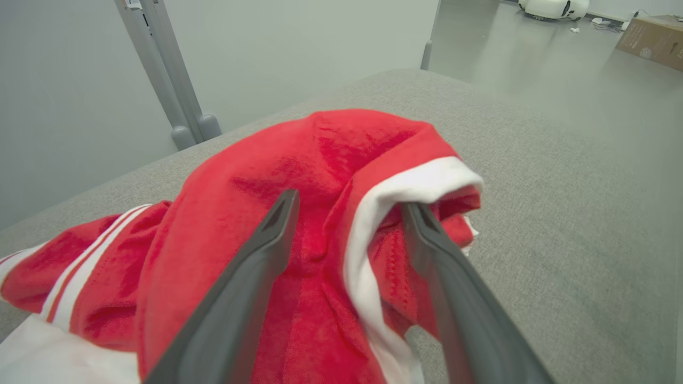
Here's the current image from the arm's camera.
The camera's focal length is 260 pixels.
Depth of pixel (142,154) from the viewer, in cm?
51.0 cm
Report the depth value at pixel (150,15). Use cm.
41.1 cm
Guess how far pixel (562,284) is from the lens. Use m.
0.191 m
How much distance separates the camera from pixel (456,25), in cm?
258.8 cm
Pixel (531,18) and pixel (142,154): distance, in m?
3.874 m
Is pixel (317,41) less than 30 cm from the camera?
no
